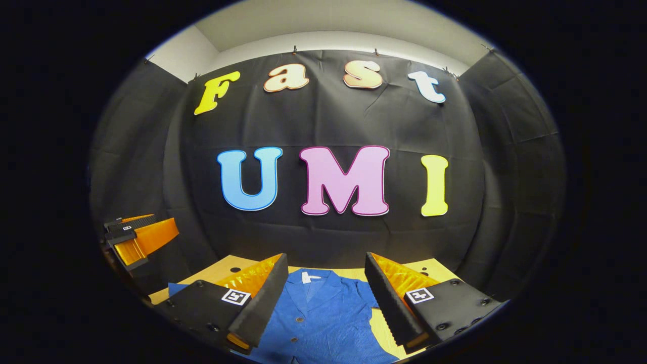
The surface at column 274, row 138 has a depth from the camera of 67 cm.
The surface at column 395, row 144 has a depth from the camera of 65 cm.
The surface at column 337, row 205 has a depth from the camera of 65 cm.
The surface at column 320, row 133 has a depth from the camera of 66 cm.
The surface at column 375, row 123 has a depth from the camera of 65 cm.
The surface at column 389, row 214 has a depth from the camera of 64 cm.
